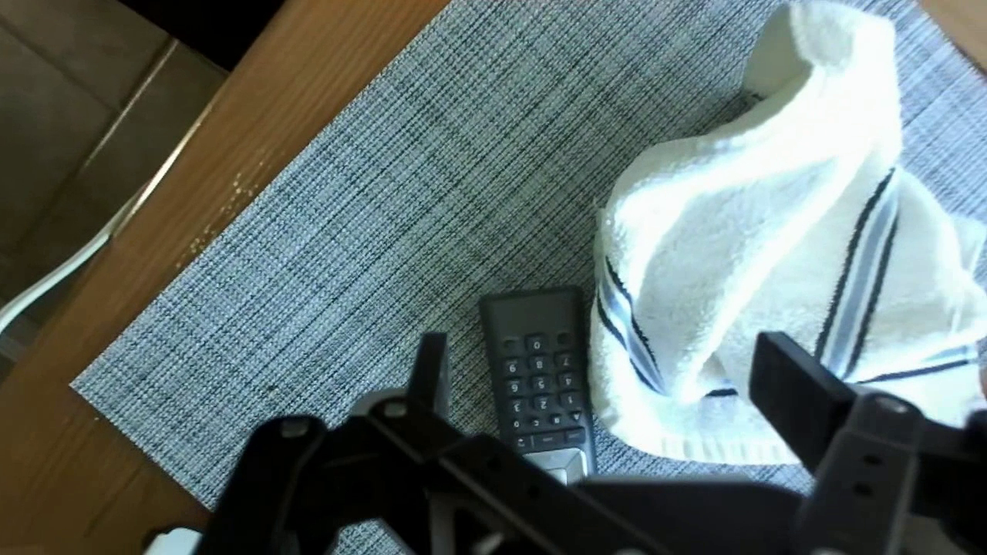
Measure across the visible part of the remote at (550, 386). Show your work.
Actual size ≈ 4.6 cm
Opposite edges: (494, 393), (586, 382)
Size in pixels = sqrt((586 - 494)^2 + (393 - 382)^2) = 93 px
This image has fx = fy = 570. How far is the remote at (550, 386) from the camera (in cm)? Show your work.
Distance = focal length * actual size / size in pixels = 570 * 4.6 / 93 = 28.2 cm
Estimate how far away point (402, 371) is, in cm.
30.2
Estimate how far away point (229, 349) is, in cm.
29.9
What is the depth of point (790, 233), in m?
0.233
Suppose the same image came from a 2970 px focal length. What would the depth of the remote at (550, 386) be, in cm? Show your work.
Distance = focal length * actual size / size in pixels = 2970 * 4.6 / 93 = 146.9 cm
